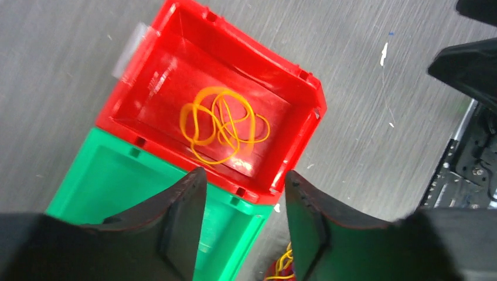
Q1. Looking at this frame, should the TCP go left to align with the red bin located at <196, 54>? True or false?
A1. true

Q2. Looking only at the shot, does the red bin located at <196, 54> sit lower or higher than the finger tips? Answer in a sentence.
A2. The red bin located at <196, 54> is higher in the shot.

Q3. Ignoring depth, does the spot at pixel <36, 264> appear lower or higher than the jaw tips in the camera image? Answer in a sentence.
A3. The spot at pixel <36, 264> is lower in the camera image.

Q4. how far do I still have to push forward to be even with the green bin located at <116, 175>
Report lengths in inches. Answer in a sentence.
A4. In the pointing direction, the distance still to close between the jaws and the green bin located at <116, 175> is 2.3 inches.

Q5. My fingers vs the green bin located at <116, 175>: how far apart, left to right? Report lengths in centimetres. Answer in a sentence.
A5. The arm's lateral step to align the jaws with the green bin located at <116, 175> is 13.5 centimetres to the left.

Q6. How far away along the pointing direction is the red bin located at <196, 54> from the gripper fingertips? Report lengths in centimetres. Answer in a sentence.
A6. The forward distance from the fingertips along the gripper's axis to the red bin located at <196, 54> is 16.1 centimetres.

